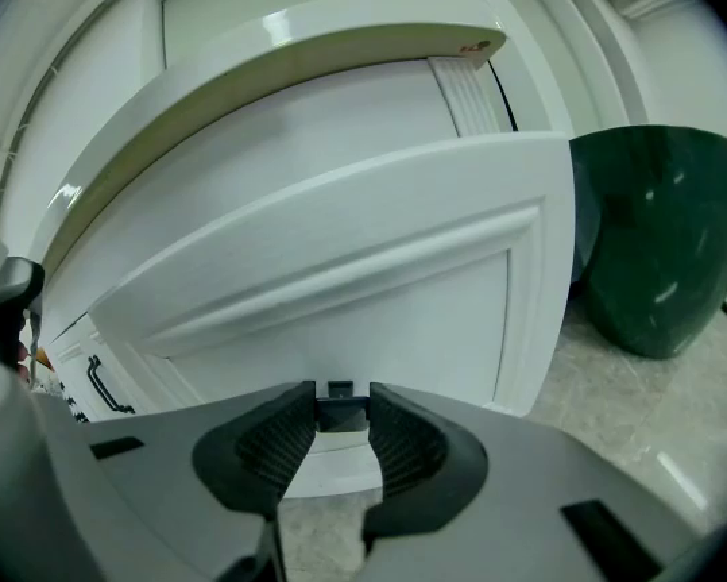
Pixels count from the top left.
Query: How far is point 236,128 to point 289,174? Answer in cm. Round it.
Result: 6 cm
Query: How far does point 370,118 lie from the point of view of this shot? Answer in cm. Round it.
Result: 13 cm
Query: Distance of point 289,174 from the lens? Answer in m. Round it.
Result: 0.14 m
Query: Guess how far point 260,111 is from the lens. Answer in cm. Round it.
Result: 12 cm
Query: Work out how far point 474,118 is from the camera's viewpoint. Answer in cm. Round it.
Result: 14 cm
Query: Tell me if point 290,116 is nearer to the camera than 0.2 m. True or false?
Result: true
